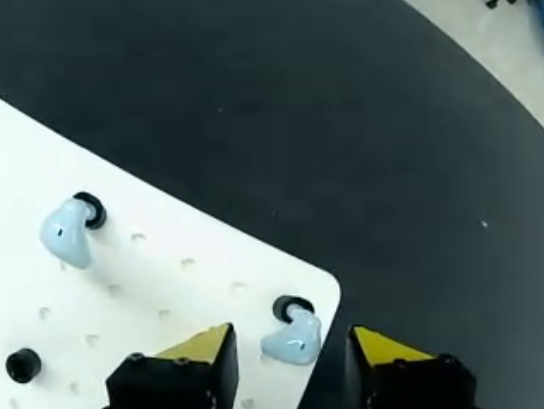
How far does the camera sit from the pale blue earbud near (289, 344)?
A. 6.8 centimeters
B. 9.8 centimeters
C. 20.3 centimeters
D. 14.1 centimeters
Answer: B
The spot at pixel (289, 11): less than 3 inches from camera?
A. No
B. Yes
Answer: A
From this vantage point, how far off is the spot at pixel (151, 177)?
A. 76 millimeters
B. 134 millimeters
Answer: B
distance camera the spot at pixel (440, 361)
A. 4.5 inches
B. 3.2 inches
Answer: B
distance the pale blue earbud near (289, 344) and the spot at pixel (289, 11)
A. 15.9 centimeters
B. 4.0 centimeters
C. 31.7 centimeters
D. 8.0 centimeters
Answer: A
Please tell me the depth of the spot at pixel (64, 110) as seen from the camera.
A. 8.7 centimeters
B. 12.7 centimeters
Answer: B
